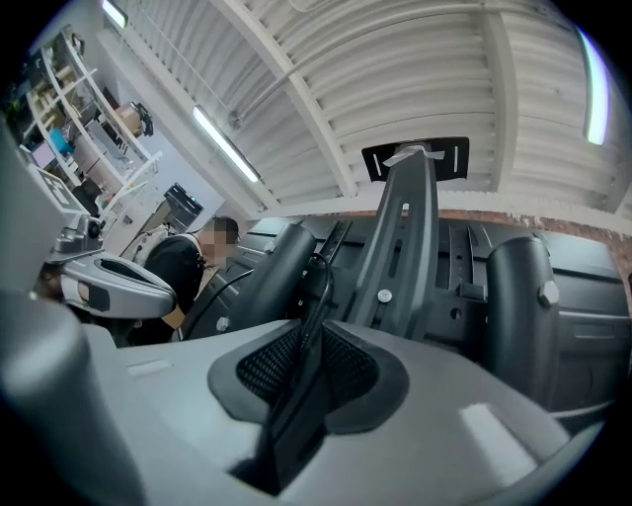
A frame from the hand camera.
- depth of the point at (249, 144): 1.76 m
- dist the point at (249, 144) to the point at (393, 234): 2.38 m
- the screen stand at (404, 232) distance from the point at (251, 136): 2.28 m
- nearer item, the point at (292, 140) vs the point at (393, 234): the point at (393, 234)
